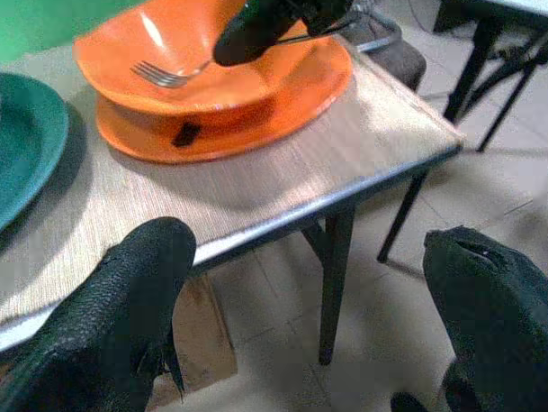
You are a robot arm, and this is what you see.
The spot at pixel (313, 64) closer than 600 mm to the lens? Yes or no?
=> Yes.
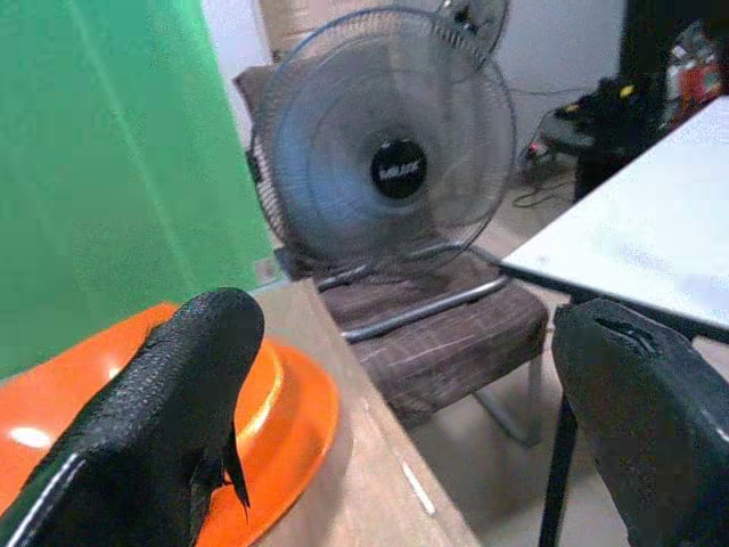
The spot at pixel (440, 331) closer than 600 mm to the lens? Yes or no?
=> No.
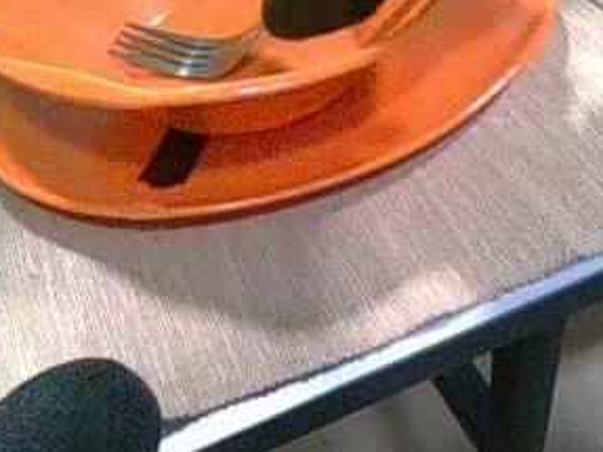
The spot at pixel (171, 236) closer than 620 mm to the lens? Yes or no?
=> Yes.
